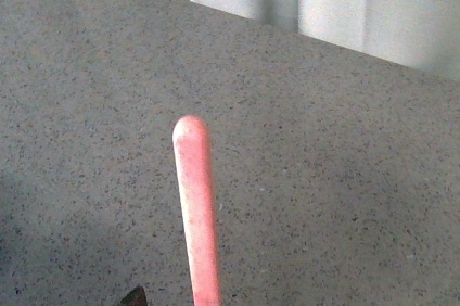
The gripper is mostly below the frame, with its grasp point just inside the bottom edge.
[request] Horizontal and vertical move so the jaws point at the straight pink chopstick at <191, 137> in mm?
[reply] left by 26 millimetres / up by 36 millimetres
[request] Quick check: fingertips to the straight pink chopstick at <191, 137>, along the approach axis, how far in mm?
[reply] approximately 10 millimetres
